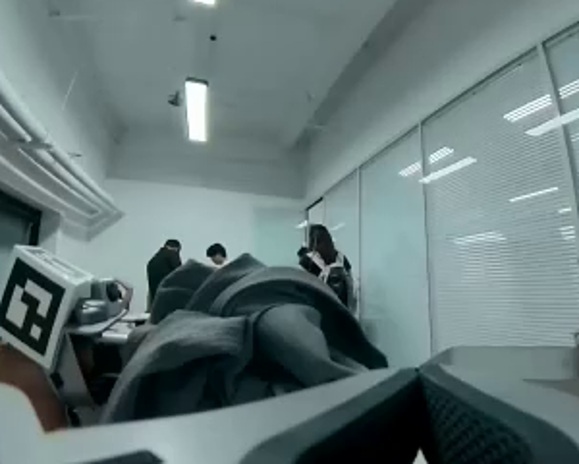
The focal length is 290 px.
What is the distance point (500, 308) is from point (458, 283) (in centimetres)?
34.4

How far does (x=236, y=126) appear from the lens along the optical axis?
170.57 inches

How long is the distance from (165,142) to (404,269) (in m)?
3.978

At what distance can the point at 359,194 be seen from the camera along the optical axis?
2.897 m

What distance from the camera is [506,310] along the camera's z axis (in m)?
1.170

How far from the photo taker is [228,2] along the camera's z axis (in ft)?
7.369

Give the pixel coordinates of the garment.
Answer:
(242, 323)

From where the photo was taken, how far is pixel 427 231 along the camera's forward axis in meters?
1.838

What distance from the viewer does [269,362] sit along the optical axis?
194 mm

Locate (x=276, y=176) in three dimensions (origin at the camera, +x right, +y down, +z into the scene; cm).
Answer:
(-21.6, -86.2, 475.8)

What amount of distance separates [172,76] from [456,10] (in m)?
2.938

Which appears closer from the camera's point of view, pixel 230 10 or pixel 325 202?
pixel 230 10

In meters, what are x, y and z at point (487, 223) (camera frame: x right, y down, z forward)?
(1.055, -0.044, 1.326)

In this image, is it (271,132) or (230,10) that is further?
(271,132)

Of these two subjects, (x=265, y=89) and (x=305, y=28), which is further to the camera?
(x=265, y=89)

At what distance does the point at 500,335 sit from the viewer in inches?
46.99

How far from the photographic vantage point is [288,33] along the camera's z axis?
2512mm

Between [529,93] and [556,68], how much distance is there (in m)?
0.195
